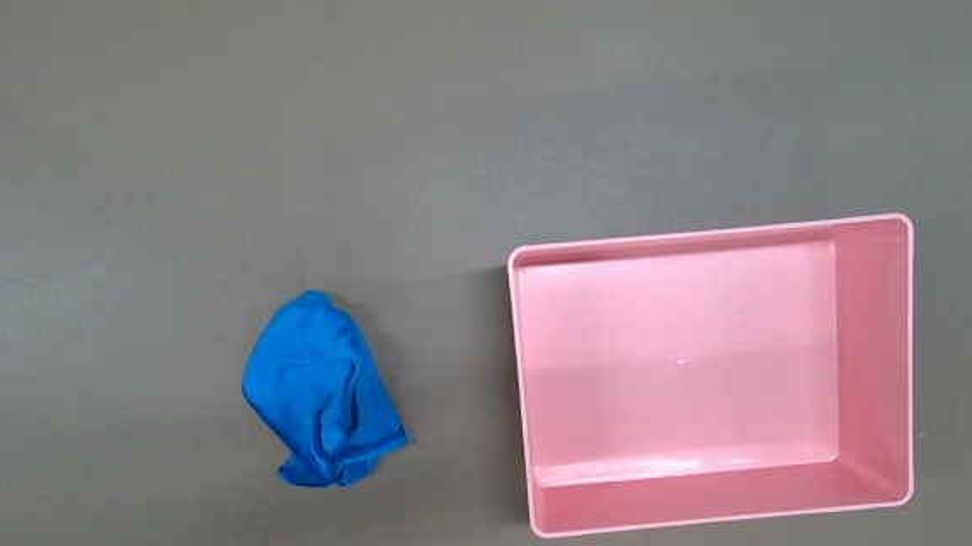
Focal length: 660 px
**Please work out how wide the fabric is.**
I'd say 121 millimetres.

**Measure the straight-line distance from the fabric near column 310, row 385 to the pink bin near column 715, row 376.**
Looks like 383 millimetres.

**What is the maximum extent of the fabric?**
I'd guess 175 millimetres.

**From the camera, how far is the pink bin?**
630 millimetres or so.

